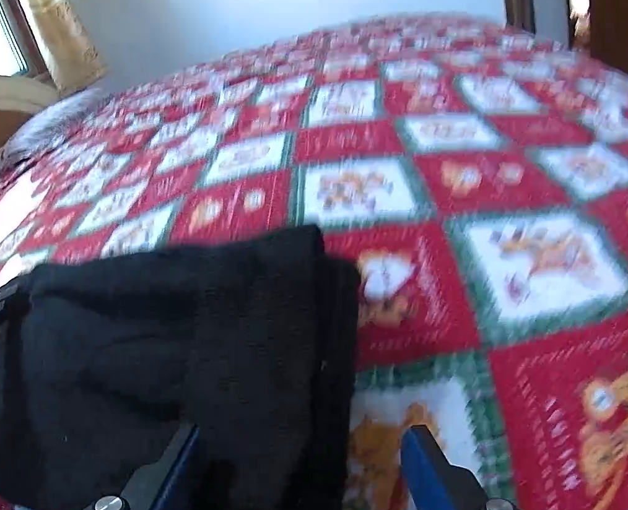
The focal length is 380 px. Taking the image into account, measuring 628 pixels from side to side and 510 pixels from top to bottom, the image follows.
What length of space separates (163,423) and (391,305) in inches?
4.59

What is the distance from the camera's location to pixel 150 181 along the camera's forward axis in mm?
412

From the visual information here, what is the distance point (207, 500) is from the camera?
88 mm

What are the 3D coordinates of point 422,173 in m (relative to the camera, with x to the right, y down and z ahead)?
(0.081, -0.063, 0.275)

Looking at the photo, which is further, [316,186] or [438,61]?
[438,61]

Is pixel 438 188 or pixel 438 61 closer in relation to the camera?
pixel 438 188

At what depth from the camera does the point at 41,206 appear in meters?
0.501

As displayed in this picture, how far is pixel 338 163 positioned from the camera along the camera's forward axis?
312mm

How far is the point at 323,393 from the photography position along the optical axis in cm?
11.7

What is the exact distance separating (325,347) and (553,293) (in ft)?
0.382

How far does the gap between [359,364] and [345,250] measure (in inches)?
3.08

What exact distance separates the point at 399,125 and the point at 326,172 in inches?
4.51

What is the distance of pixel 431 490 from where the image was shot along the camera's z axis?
77mm

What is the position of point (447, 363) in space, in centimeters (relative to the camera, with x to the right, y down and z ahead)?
(5.6, 4.4, 14.7)

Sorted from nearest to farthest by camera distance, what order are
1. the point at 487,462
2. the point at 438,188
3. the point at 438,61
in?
the point at 487,462, the point at 438,188, the point at 438,61

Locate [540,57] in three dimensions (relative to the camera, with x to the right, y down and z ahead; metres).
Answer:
(0.433, -0.408, 0.571)

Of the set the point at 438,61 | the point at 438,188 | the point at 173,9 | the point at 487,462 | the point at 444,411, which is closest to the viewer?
the point at 487,462

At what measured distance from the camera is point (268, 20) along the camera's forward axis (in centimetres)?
174.1

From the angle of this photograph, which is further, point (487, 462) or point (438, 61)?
point (438, 61)

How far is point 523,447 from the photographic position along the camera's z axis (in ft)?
0.356

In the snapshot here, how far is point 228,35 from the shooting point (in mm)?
1743

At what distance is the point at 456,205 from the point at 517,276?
2.94 inches
